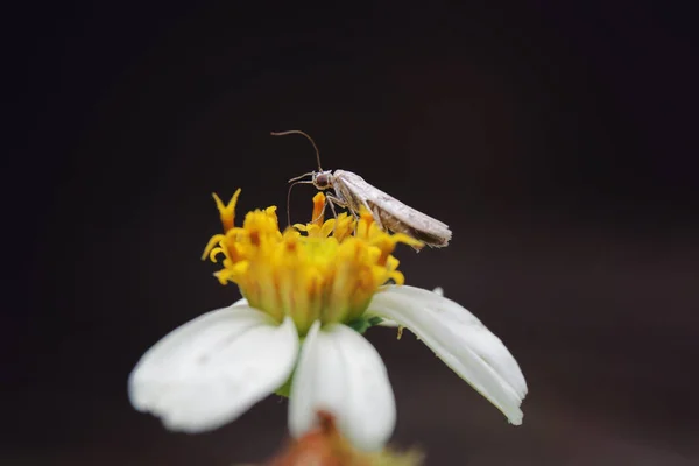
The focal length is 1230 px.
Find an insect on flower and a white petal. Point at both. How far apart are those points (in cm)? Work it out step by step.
Insect on flower: at (372, 202), depth ≈ 8.2 cm
White petal: at (213, 368), depth ≈ 6.8 cm
Difference across the image ≈ 1.3 cm
Depth difference = 8.2 - 6.8 = 1.4 cm
Straight-line distance = sqrt(difference across the image^2 + depth difference^2) = sqrt(1.3^2 + 1.4^2) = 1.9 cm
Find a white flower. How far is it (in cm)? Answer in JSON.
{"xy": [320, 366], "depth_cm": 6.9}
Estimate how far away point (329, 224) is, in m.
0.08
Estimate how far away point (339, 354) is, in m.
0.07
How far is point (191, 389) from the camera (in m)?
0.07
